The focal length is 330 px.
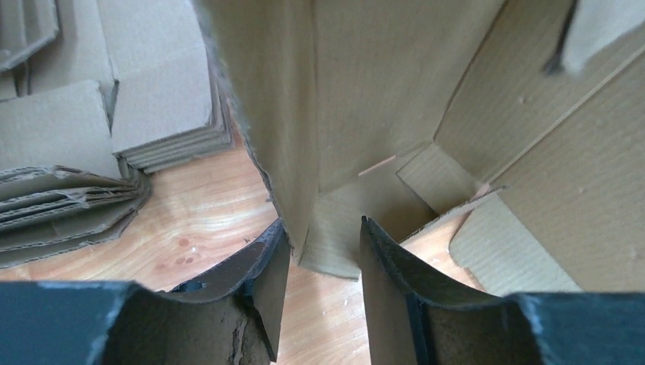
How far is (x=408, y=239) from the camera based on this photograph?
20.4cm

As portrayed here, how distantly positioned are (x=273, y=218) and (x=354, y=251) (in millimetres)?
55

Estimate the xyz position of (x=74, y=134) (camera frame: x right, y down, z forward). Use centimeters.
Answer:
(-13.7, -2.7, 17.5)

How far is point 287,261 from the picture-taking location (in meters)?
0.132

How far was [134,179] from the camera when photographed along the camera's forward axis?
0.603 ft

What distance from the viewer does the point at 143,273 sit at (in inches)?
7.60

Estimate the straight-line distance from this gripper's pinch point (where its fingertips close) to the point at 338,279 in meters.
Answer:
0.069

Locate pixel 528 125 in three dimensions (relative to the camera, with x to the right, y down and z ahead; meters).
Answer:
(0.100, -0.030, 0.162)

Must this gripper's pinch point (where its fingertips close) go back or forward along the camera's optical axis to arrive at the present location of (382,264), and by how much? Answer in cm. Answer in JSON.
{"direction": "back", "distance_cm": 5.7}

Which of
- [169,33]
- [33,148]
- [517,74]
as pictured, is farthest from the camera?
[169,33]

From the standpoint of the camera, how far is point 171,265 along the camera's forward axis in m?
0.196

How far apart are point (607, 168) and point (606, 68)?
44 millimetres

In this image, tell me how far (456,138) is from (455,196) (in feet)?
0.121

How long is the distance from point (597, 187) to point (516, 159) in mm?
40

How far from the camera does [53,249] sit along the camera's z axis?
5.59 inches

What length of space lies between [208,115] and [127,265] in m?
0.104

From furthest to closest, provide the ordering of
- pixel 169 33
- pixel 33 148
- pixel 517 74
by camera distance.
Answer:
pixel 169 33, pixel 33 148, pixel 517 74

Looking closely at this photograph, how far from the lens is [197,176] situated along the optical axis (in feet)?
0.684

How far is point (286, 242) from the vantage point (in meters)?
0.127

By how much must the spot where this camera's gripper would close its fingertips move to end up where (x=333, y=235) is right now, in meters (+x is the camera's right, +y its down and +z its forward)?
(0.005, 0.013, 0.055)

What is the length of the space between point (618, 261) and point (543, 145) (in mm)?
69

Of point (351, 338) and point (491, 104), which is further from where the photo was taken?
point (351, 338)

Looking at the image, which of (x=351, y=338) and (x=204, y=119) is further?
(x=351, y=338)

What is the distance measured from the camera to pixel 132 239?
0.644 feet

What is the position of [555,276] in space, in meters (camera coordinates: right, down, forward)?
(0.137, 0.055, 0.197)

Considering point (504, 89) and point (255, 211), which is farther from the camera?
point (255, 211)

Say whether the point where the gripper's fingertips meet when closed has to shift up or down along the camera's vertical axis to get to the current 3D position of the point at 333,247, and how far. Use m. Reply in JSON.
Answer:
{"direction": "down", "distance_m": 0.021}
